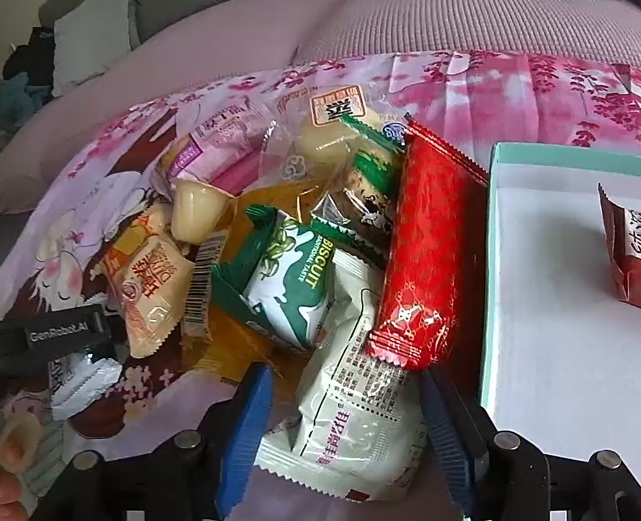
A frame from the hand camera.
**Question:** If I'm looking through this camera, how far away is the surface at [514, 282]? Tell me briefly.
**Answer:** Approximately 14.9 cm.

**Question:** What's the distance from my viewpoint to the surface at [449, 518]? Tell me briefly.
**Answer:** Looks like 10.6 cm.

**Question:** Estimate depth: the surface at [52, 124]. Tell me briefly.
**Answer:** Close to 77.7 cm.

